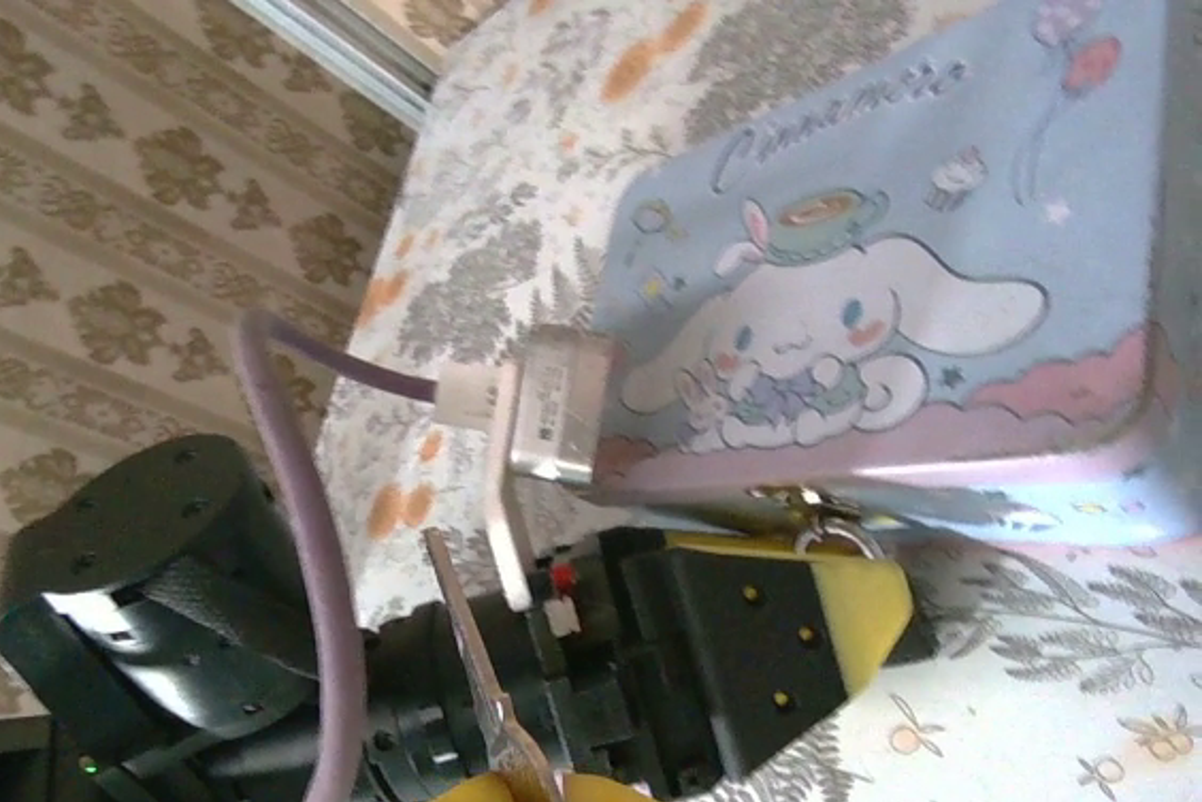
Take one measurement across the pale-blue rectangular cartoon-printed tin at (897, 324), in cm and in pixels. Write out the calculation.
True span ~ 13.1 cm
Edges: (897, 54), (897, 521)
Span in pixels = 521 - 54 = 467 px
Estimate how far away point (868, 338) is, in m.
0.212
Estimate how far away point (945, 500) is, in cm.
20.7
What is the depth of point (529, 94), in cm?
58.0
